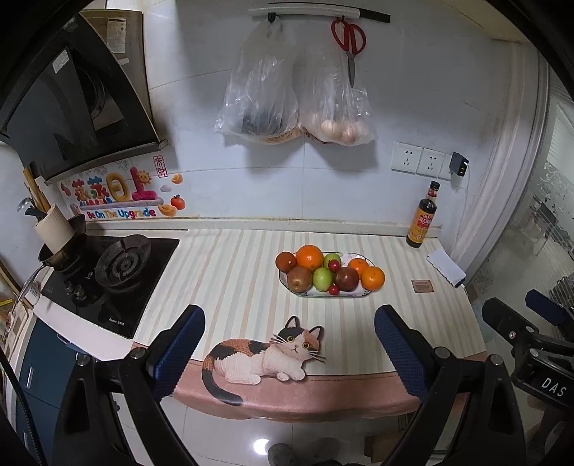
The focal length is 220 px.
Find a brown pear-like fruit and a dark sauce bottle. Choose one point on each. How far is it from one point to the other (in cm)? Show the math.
Brown pear-like fruit: at (300, 279), depth ≈ 52.9 cm
Dark sauce bottle: at (423, 217), depth ≈ 61.5 cm
Difference in the image plane ≈ 44.3 cm
Depth difference = 61.5 − 52.9 = 8.6 cm
Total distance = √(difference in the image plane² + depth difference²) = √(44.3² + 8.6²) = 45.1 cm
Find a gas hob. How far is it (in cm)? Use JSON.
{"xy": [118, 272], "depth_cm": 58.4}
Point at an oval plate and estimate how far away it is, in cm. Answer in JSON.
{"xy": [359, 256], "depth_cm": 63.4}
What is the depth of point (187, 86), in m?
0.440
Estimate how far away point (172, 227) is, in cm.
77.2
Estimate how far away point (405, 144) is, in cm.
52.4
